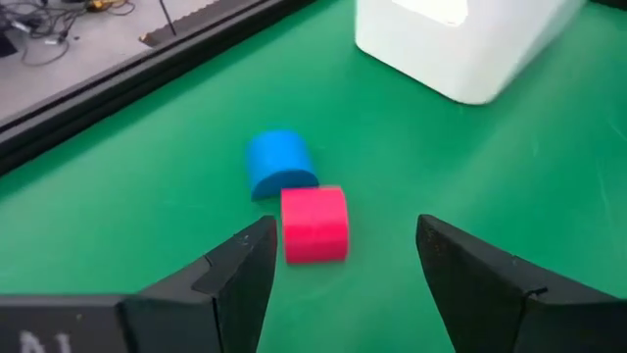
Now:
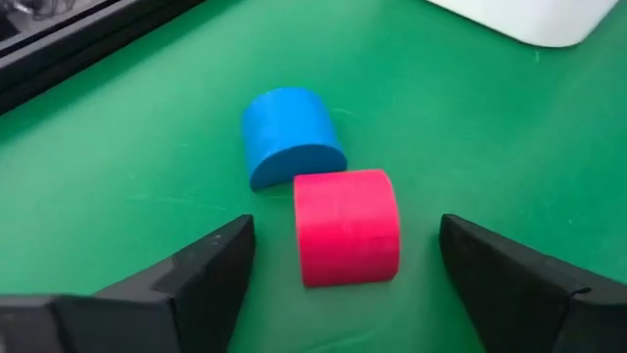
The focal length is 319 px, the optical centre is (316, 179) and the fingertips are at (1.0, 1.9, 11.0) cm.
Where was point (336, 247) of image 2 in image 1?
[307, 236]
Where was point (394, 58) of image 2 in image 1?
[358, 108]
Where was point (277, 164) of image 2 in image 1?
[270, 183]
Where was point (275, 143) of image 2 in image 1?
[269, 168]
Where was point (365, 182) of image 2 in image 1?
[327, 195]
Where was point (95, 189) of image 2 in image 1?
[136, 196]
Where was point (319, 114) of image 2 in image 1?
[299, 149]
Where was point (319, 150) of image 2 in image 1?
[299, 173]
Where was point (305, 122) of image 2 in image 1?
[289, 154]
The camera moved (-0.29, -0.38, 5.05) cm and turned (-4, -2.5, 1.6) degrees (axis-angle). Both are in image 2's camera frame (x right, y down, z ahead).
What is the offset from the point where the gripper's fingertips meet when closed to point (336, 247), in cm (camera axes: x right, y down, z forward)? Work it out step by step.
Same point in image 1: (307, 236)
Lens distortion: small
With the camera's turn undone = (307, 236) rotated by (4, 2.5, -1.6) degrees = (322, 213)
Disparity in y = 213 - 247 = -34 px
Pixels from centre = 213 - 179 = 34 px
Depth = (focal length * move down - pixels from centre * move ahead) / disparity = (319 * (-0.38) - 34 * 5.05) / (-34) = (-121.22 - 171.7) / (-34) = -292.92 / (-34) = 8.6 cm
Right of the camera = (x - centre x) * depth / focal length = (336 - 316) * 8.6 / 319 = 0.5 cm
Down from the camera = (y - centre y) * depth / focal length = (247 - 179) * 8.6 / 319 = 1.8 cm
From the fingertips = (right, down, depth) - fingertips = (0.5, 1.8, 8.6) - (1.0, 1.9, 11.0) = (-0.5, -0.1, -2.4) cm
Between the fingers? yes
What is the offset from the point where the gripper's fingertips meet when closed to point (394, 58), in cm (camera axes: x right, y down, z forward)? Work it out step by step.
Same point in image 1: (358, 108)
Lens distortion: small
With the camera's turn undone = (358, 108) rotated by (4, 2.5, -1.6) degrees = (371, 82)
Disparity in y = 82 - 58 = 24 px
Pixels from centre = 82 - 179 = -97 px
Depth = (focal length * move down - pixels from centre * move ahead) / disparity = (319 * (-0.38) - (-97) * 5.05) / 24 = (-121.22 - (-489.85)) / 24 = 368.63 / 24 = 15.4 cm
Right of the camera = (x - centre x) * depth / focal length = (394 - 316) * 15.4 / 319 = 3.8 cm
Down from the camera = (y - centre y) * depth / focal length = (58 - 179) * 15.4 / 319 = -5.8 cm
From the fingertips = (right, down, depth) - fingertips = (3.8, -5.8, 15.4) - (1.0, 1.9, 11.0) = (2.8, -7.7, 4.4) cm
Between the fingers? no
